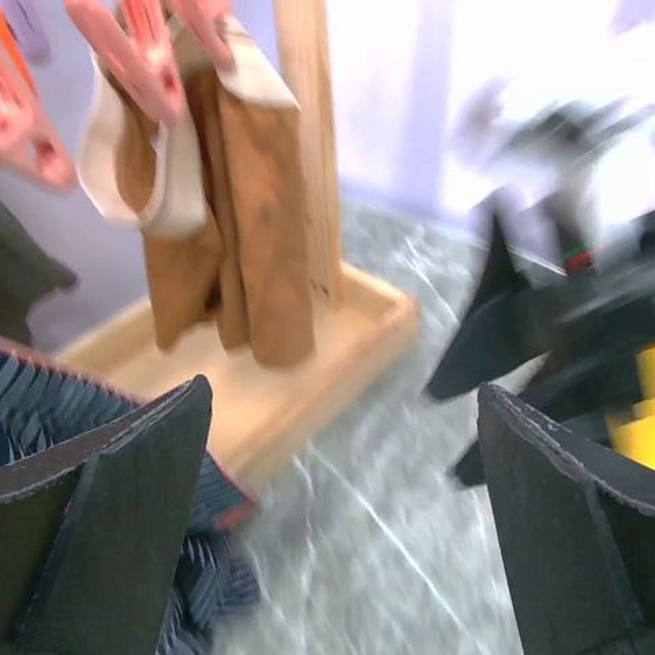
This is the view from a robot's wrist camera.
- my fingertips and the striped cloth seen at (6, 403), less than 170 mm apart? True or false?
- true
